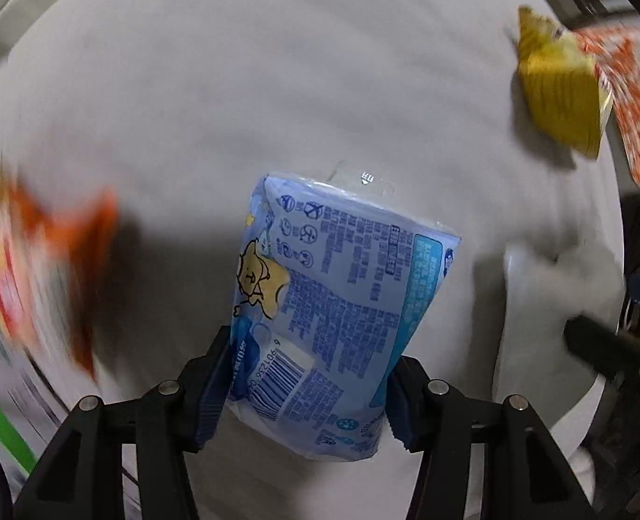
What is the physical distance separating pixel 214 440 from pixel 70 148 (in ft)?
0.512

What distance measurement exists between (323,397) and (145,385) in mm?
90

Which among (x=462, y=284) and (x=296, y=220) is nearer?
(x=296, y=220)

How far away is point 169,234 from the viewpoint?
3.87 inches

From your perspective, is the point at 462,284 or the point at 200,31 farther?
the point at 462,284

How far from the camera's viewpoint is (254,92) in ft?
0.303

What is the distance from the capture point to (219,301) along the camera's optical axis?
0.107 metres

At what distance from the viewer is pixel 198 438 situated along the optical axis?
2.31 inches

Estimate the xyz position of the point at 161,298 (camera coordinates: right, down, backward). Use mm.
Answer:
(-63, 16, -103)

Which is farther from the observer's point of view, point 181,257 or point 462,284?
point 462,284

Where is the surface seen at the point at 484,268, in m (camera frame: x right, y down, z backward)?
(0.078, 0.004, -0.122)

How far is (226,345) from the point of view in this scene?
8.9 centimetres

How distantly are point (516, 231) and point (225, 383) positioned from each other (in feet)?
0.479

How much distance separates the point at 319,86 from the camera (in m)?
0.096

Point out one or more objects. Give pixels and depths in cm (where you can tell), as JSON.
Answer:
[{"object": "orange snack bag", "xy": [47, 265]}, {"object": "yellow bag", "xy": [556, 96]}, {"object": "light blue snack packet", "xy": [337, 307], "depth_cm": 7.7}]

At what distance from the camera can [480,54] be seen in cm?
10.2

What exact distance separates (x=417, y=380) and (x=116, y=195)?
127mm

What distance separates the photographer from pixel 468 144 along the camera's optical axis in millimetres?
109
